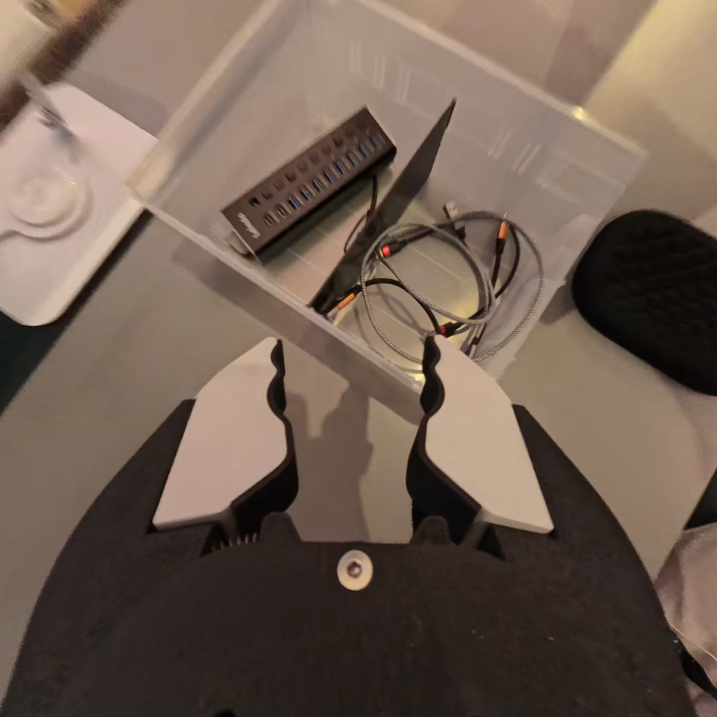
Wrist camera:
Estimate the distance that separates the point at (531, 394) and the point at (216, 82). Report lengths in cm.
35.3 centimetres
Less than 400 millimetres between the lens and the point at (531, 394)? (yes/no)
Yes
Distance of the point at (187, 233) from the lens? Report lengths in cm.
19.7 centimetres
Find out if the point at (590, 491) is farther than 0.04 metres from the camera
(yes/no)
Yes
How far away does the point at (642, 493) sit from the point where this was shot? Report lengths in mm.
270 millimetres
